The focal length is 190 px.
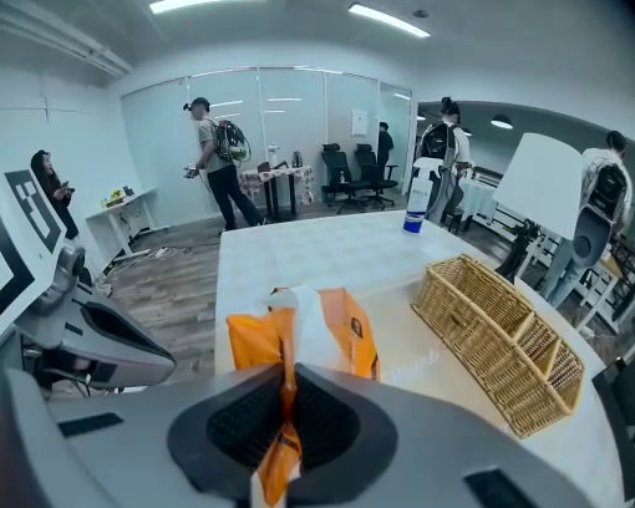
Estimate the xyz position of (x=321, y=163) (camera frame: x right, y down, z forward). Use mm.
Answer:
(101, -1621, 3262)

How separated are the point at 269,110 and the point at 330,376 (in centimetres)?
348.5

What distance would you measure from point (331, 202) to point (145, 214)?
3321 millimetres

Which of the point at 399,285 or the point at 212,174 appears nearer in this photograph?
the point at 399,285

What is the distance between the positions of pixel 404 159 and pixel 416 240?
4374mm

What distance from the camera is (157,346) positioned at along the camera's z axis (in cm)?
11.8

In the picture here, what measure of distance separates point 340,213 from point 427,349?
288.3 centimetres

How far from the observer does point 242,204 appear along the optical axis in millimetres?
2218

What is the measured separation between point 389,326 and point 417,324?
0.056 meters

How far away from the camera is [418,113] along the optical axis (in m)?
3.490

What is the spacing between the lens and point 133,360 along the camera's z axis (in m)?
0.083

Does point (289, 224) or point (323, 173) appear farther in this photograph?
point (323, 173)

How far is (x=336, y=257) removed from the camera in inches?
18.84

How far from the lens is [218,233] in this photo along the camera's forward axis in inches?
93.94

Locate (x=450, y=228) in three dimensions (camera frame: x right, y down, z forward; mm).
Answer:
(1846, -379, 2398)

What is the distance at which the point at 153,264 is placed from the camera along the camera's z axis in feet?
5.637

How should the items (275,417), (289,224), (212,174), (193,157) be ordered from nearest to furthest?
(275,417) → (289,224) → (212,174) → (193,157)

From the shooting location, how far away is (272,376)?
8.4 centimetres

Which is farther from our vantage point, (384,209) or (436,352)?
(384,209)

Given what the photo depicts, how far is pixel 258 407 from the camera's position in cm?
6.8

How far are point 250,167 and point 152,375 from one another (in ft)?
10.724

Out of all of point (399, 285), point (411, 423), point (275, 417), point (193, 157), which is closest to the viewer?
point (411, 423)

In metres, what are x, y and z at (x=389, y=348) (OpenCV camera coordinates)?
(0.113, 0.141, 0.263)
